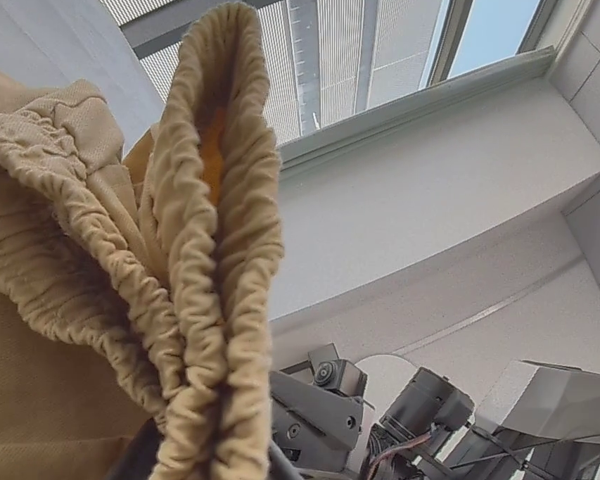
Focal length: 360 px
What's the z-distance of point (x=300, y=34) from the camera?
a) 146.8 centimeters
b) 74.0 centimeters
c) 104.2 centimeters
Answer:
a) 146.8 centimeters
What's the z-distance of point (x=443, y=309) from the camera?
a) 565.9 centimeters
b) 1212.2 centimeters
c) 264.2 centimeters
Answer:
c) 264.2 centimeters
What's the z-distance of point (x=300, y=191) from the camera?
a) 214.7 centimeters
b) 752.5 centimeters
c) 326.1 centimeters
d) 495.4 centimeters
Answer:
a) 214.7 centimeters
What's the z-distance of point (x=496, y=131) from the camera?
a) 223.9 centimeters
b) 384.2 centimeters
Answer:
a) 223.9 centimeters
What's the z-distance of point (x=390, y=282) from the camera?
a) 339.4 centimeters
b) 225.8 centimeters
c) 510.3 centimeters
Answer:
b) 225.8 centimeters
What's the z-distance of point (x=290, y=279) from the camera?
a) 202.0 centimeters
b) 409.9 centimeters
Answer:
a) 202.0 centimeters
